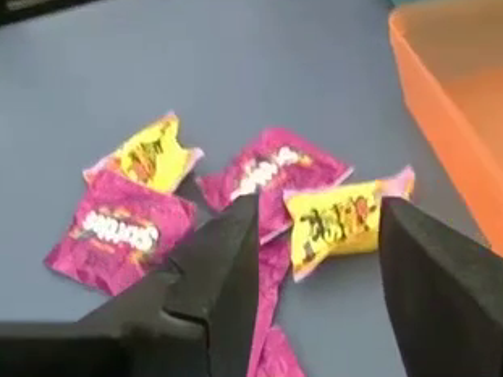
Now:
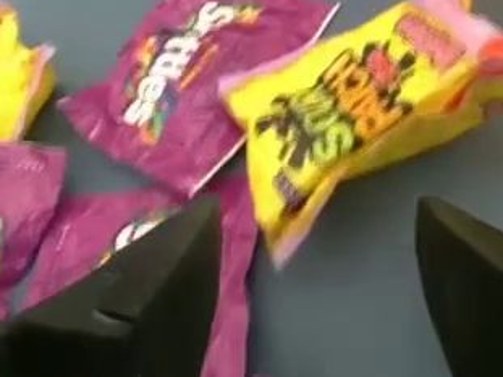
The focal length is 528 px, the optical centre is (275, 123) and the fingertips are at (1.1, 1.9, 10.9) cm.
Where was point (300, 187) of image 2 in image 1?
[314, 250]
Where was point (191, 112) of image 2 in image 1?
[267, 203]
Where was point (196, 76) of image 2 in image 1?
[272, 186]
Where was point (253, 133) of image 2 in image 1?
[297, 221]
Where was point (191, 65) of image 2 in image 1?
[271, 180]
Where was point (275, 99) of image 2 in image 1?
[312, 209]
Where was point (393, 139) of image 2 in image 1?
[358, 240]
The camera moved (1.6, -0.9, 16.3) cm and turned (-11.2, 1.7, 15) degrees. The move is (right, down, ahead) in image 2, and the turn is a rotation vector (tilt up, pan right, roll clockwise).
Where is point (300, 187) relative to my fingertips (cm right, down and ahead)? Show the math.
Same point in image 1: (314, 250)
Lens distortion: small
Without the rotation = (314, 250) rotated by (11.2, -1.7, -15) degrees = (315, 134)
Parallax in y = 134 - 187 = -53 px
Pixels from centre = 134 - 123 = 11 px
Depth = (focal length · move down - pixels from centre · move ahead) / parallax = (528 · (-0.9) - 11 · 16.3) / (-53) = (-475.2 - 179.3) / (-53) = -654.5 / (-53) = 12.3 cm
Right of the camera = (x - centre x) · depth / focal length = (300 - 275) · 12.3 / 528 = 0.6 cm
Down from the camera = (y - centre y) · depth / focal length = (187 - 123) · 12.3 / 528 = 1.5 cm
From the fingertips = (right, down, depth) - fingertips = (0.6, 1.5, 12.3) - (1.1, 1.9, 10.9) = (-0.5, -0.4, 1.4) cm
Between the fingers? maybe
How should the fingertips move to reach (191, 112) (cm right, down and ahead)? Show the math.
Same point in image 1: (267, 203)
Lens distortion: small
Without the rotation = (267, 203) rotated by (11.2, -1.7, -15) degrees = (259, 102)
Parallax in x = 259 - 191 = 68 px
Pixels from centre = 259 - 275 = -16 px
Depth = (focal length · move right - pixels from centre · move ahead) / parallax = (528 · 1.6 - (-16) · 16.3) / 68 = (844.8 - (-260.8)) / 68 = 1105.6 / 68 = 16.3 cm
Right of the camera = (x - centre x) · depth / focal length = (191 - 275) · 16.3 / 528 = -2.6 cm
Down from the camera = (y - centre y) · depth / focal length = (112 - 123) · 16.3 / 528 = -0.3 cm
From the fingertips = (right, down, depth) - fingertips = (-2.6, -0.3, 16.3) - (1.1, 1.9, 10.9) = (-3.7, -2.2, 5.4) cm
Between the fingers? no
